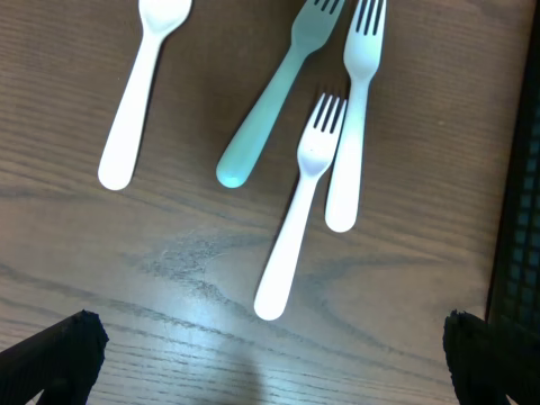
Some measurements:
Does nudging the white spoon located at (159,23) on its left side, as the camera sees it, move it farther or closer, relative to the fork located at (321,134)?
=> Closer.
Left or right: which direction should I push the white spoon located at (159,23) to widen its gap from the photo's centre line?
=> Left.
